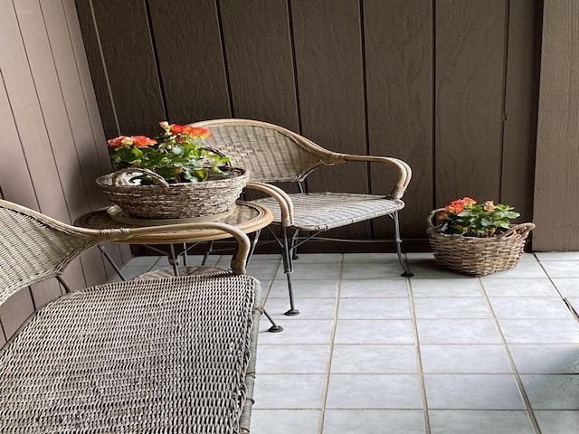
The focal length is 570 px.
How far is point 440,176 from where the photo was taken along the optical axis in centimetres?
275

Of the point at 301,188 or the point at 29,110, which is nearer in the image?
the point at 29,110

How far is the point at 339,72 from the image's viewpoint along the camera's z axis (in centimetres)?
266

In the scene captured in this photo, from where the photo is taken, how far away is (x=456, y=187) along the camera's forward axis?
9.05 feet

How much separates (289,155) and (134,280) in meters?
1.18

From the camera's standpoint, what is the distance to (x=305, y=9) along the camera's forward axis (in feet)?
8.52

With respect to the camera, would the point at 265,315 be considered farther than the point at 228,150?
No

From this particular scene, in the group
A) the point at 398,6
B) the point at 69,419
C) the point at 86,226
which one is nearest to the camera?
the point at 69,419

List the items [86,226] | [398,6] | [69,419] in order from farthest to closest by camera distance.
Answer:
1. [398,6]
2. [86,226]
3. [69,419]

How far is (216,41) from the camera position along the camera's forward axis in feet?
8.80

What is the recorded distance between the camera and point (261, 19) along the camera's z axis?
2629 millimetres

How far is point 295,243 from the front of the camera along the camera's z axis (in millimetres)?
2850

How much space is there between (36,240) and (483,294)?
1.71 metres

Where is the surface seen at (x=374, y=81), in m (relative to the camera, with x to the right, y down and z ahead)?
(0.39, -0.63, 2.66)

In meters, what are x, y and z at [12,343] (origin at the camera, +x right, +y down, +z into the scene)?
(-0.67, 0.30, 1.39)

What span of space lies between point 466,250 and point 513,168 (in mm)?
511

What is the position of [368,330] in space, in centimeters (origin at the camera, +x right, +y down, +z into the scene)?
(30, 43, 216)

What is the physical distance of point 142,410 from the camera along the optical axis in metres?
1.11

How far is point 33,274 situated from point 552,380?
157cm

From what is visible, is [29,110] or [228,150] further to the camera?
[228,150]

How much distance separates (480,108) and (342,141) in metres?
0.65

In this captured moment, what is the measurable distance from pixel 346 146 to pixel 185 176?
3.53 feet

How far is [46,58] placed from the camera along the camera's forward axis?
2.36 m
